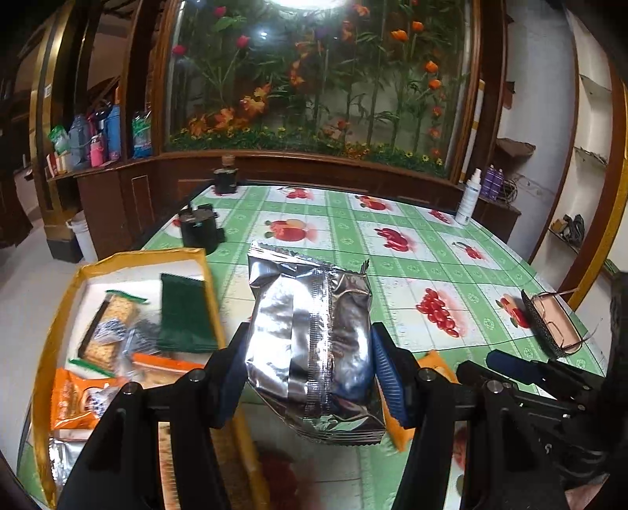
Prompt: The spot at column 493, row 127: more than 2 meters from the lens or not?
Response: No.

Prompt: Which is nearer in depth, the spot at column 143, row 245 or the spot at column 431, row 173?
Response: The spot at column 143, row 245.

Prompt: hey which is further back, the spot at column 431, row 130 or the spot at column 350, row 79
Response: The spot at column 431, row 130.

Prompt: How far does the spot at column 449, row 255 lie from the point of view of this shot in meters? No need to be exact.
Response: 0.44 meters.

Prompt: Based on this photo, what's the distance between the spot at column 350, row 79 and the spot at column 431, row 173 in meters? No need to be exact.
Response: 0.74 meters.

